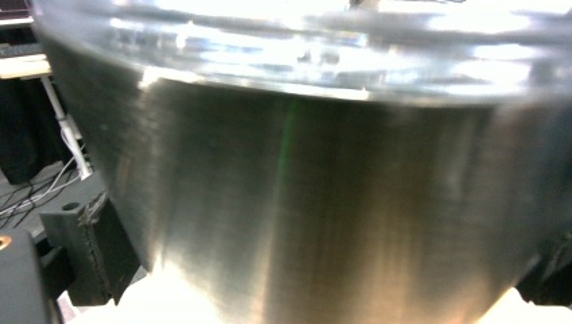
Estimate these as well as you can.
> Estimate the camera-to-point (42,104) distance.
approx. 1.59 m
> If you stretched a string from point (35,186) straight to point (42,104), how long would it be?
approx. 0.48 m
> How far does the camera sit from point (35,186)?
approx. 1.67 m
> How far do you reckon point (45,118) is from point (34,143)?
approx. 0.16 m
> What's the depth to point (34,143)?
approx. 1.62 m
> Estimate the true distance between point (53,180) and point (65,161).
approx. 0.13 m
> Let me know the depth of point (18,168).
approx. 1.64 m
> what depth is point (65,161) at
approx. 1.78 m
